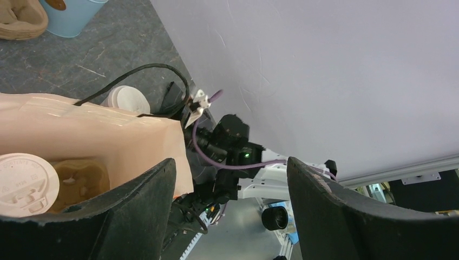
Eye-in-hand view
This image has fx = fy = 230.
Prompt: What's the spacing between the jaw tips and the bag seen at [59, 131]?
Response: 0.28 m.

